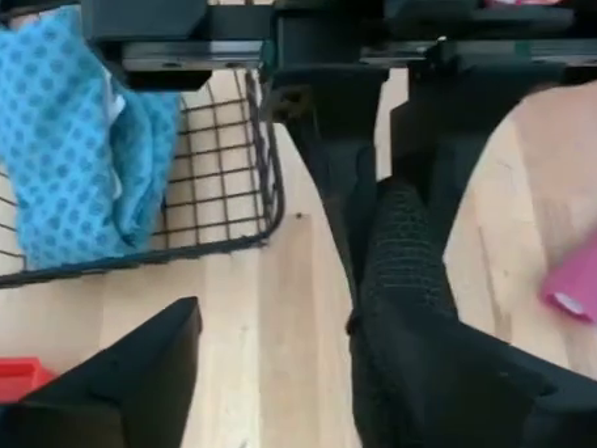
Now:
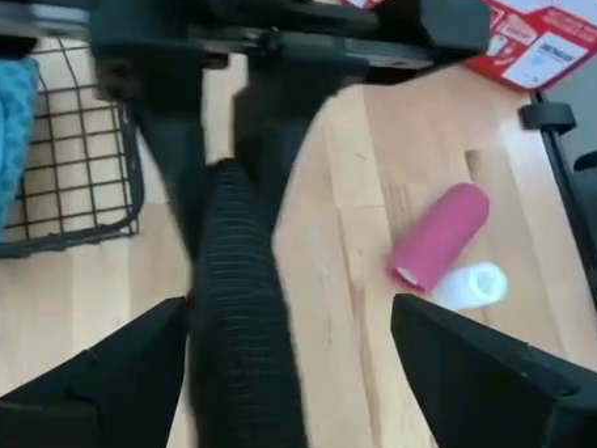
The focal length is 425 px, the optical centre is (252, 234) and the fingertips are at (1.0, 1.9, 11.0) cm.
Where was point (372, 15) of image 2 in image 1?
[567, 11]
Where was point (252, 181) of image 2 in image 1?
[422, 199]
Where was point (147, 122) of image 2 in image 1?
[308, 142]
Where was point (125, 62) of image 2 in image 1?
[302, 88]
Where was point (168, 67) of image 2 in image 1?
[344, 90]
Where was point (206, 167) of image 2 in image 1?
[375, 185]
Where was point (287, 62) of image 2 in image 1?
[464, 73]
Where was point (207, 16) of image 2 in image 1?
[380, 35]
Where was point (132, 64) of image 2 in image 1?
[309, 90]
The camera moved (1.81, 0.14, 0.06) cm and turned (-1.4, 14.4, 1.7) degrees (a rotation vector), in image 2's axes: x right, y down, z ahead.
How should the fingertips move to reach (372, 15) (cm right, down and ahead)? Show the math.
Match in image 1: (567, 11)
Lens distortion: small
Corrected for the turn = (567, 11) rotated by (1.4, -14.4, -1.7) degrees = (422, 22)
Shift in x = 422 - 372 = 50 px
Pixels from centre = 422 - 252 = 170 px
Depth = (focal length * move right - pixels from centre * move ahead) / shift = (425 * 1.81 - 170 * 0.06) / 50 = (769.25 - 10.2) / 50 = 759.05 / 50 = 15.2 cm
Right of the camera = (x - centre x) * depth / focal length = (372 - 252) * 15.2 / 425 = 4.3 cm
Down from the camera = (y - centre y) * depth / focal length = (15 - 234) * 15.2 / 425 = -7.8 cm
Offset = (right, down, depth) - fingertips = (4.3, -7.8, 15.2) - (1.0, 1.9, 11.0) = (3.3, -9.7, 4.2) cm
If I closed now, would that point be between the fingertips? no
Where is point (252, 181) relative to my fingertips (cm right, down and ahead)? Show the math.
Match in image 1: (422, 199)
Lens distortion: small
Corrected for the turn = (422, 199) rotated by (1.4, -14.4, -1.7) degrees = (306, 188)
Shift in x = 306 - 252 = 54 px
Pixels from centre = 306 - 252 = 54 px
Depth = (focal length * move right - pixels from centre * move ahead) / shift = (425 * 1.81 - 54 * 0.06) / 54 = (769.25 - 3.24) / 54 = 766.01 / 54 = 14.2 cm
Right of the camera = (x - centre x) * depth / focal length = (252 - 252) * 14.2 / 425 = 0.0 cm
Down from the camera = (y - centre y) * depth / focal length = (181 - 234) * 14.2 / 425 = -1.8 cm
Offset = (right, down, depth) - fingertips = (0.0, -1.8, 14.2) - (1.0, 1.9, 11.0) = (-1.0, -3.7, 3.2) cm
If I closed now, would that point be between the fingertips? no
